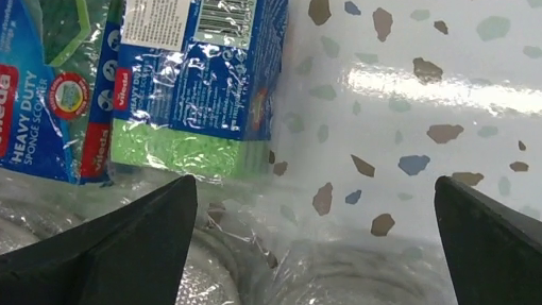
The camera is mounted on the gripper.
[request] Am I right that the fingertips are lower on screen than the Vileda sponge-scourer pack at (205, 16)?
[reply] yes
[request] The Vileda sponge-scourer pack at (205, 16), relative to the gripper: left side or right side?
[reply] left
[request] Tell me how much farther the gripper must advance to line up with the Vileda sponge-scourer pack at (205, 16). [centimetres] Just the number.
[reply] 9.6
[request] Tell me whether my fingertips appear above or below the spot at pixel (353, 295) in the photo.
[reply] above
